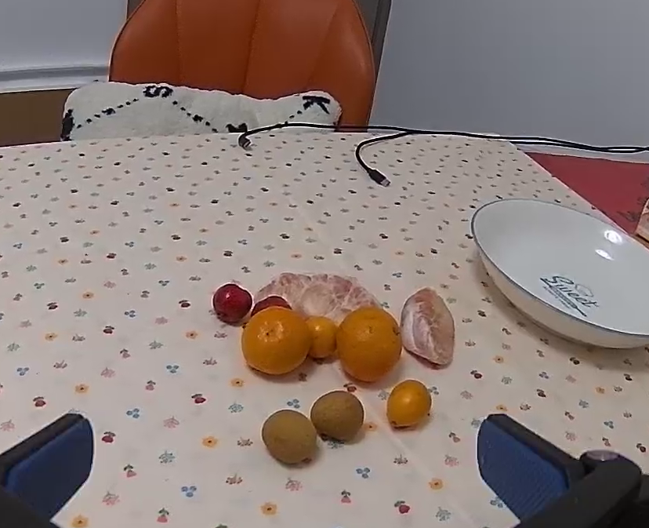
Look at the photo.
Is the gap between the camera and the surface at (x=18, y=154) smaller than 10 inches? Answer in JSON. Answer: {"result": false}
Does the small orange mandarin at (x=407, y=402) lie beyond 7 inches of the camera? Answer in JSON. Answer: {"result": true}
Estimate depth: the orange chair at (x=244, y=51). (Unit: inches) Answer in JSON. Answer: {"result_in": 40.6}
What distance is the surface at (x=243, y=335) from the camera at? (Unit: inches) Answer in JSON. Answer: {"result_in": 12.9}
